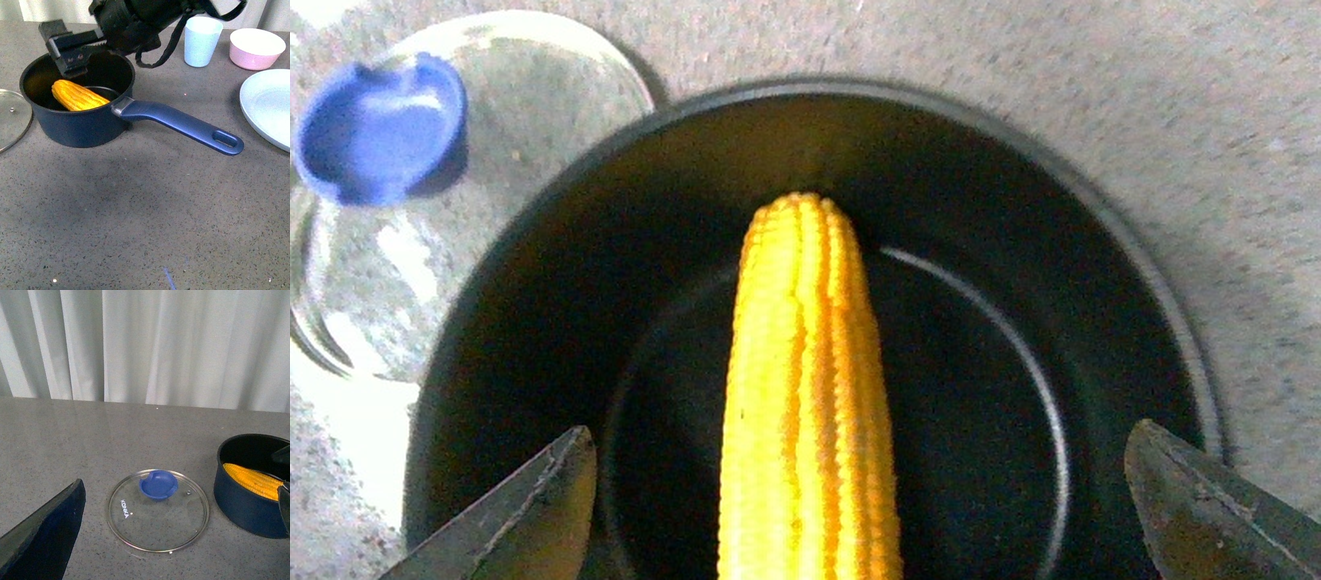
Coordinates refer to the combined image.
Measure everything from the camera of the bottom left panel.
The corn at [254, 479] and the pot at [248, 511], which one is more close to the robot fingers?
pot
